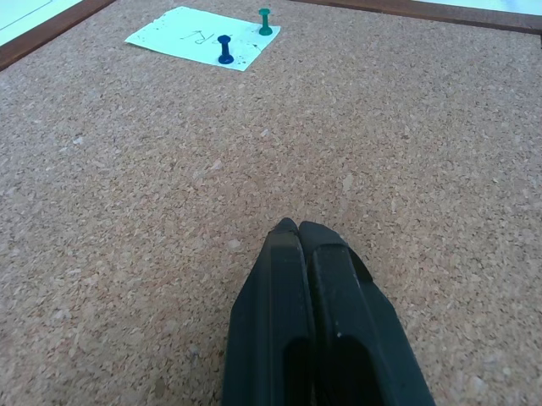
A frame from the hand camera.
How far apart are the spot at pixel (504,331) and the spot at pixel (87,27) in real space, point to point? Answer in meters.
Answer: ~0.257 meters
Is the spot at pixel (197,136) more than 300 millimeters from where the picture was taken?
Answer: No.
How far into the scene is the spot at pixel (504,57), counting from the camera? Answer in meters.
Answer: Approximately 0.170 meters.
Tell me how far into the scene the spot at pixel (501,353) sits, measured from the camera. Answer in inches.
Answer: The camera is 3.4 inches from the spot at pixel (501,353).
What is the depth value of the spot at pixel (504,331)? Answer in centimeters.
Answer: 9.0 centimeters from the camera.
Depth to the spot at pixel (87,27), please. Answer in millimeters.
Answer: It's about 205 millimeters away.
